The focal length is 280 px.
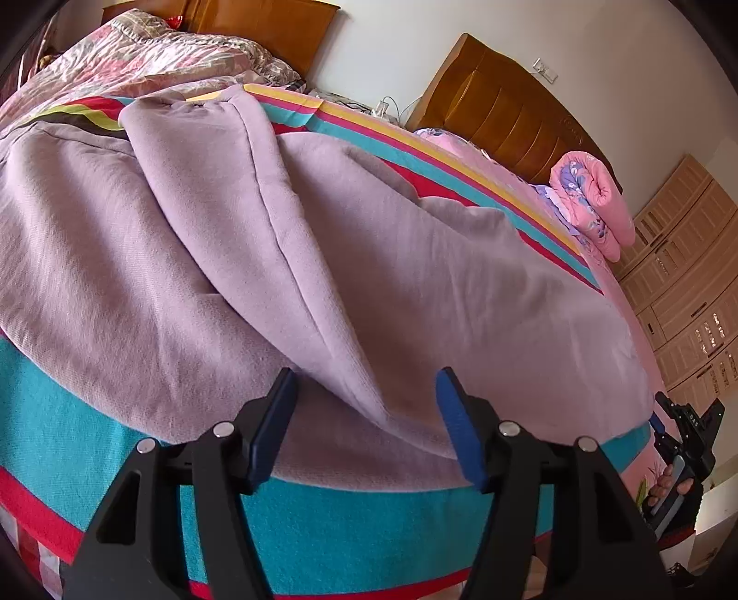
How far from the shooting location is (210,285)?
117 mm

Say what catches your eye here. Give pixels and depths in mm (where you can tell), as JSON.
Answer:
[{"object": "crumpled quilt", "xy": [138, 55]}, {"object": "striped blanket", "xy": [322, 521], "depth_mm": 95}]

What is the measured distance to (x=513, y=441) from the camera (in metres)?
0.067

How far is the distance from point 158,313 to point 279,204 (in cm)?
8.1

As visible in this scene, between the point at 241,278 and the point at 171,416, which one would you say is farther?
the point at 241,278

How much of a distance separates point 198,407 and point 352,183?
158mm

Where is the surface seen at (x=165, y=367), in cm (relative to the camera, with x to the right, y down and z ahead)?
(-8.6, 2.7, 9.6)

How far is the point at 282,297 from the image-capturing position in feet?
0.385

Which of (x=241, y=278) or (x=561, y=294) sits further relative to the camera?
(x=561, y=294)

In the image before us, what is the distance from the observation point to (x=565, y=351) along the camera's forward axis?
241 millimetres

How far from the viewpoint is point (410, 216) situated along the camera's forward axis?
0.187m

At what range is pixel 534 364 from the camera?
0.677ft

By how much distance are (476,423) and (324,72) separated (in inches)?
64.06

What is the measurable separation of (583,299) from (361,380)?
38.4cm

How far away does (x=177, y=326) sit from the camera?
0.336ft

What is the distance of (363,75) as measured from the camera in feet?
3.727

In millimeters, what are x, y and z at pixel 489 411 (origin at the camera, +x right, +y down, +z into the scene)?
(40, 36, 83)

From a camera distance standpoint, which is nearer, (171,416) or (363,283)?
(171,416)
